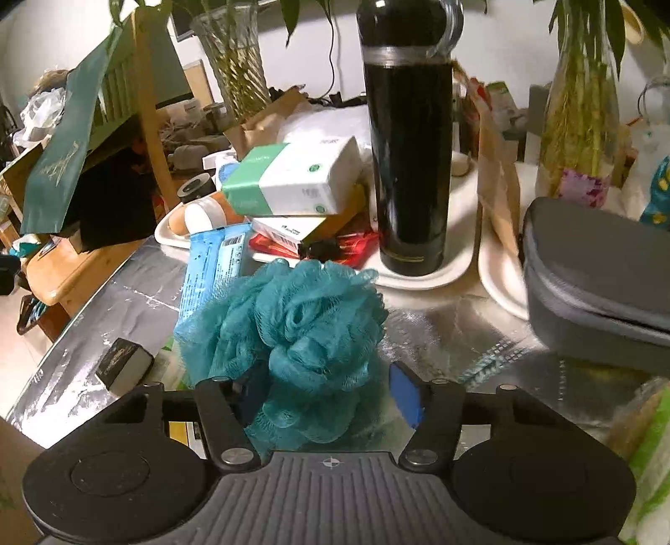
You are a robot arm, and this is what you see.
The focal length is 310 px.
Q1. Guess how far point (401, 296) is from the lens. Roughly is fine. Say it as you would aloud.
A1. twenty-eight centimetres

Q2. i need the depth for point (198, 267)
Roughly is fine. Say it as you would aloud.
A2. thirty-one centimetres

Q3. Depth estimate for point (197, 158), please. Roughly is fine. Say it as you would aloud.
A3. seventy-eight centimetres

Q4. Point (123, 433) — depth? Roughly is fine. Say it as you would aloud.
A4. five centimetres

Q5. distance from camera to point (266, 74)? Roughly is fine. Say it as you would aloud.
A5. eighty-five centimetres

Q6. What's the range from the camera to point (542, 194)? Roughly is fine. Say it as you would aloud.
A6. thirty-one centimetres

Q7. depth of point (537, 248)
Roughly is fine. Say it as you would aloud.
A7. eighteen centimetres

